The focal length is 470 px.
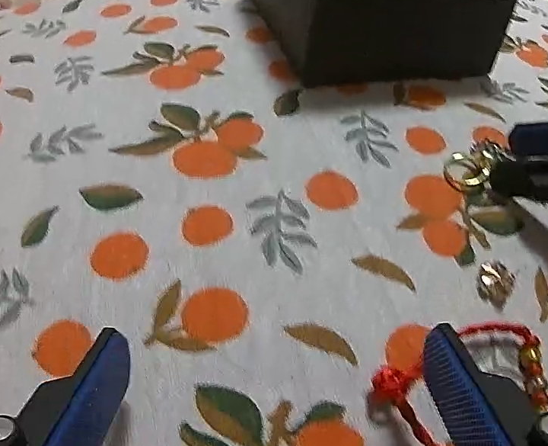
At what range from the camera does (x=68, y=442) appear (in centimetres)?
7.6

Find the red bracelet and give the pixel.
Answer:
(401, 393)

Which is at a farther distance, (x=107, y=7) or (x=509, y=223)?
(x=107, y=7)

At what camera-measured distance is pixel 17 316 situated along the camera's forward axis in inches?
5.66

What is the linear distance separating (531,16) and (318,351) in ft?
1.220

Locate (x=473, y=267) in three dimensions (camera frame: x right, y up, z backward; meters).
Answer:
(0.077, -0.017, -0.170)

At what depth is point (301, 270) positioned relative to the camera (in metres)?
0.165

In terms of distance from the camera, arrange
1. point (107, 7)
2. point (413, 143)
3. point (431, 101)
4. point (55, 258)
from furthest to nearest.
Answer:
point (107, 7)
point (431, 101)
point (413, 143)
point (55, 258)

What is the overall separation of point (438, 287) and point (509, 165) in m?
0.067

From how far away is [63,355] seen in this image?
5.39 inches

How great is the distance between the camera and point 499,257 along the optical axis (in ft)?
0.569

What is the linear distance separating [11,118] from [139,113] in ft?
0.233

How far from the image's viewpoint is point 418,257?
0.172 m

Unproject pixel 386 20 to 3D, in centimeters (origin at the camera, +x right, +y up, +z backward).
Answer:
(5.6, 10.0, -21.2)

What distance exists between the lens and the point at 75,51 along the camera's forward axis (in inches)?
9.91

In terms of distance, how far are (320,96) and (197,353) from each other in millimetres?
146

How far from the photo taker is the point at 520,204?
0.193 meters

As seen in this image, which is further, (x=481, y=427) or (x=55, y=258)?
(x=55, y=258)
